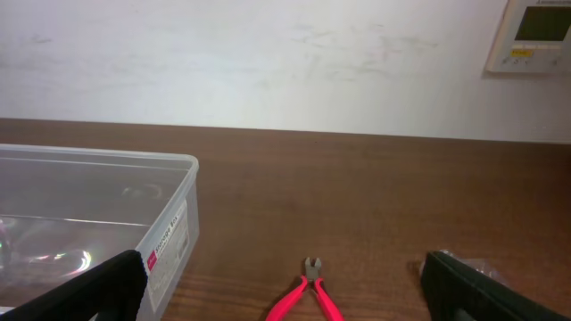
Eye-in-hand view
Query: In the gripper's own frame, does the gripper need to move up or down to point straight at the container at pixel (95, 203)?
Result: down
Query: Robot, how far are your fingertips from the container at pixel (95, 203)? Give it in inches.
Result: 13.2 in
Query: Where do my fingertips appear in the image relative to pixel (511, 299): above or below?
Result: above
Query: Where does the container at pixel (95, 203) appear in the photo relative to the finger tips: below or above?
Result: above
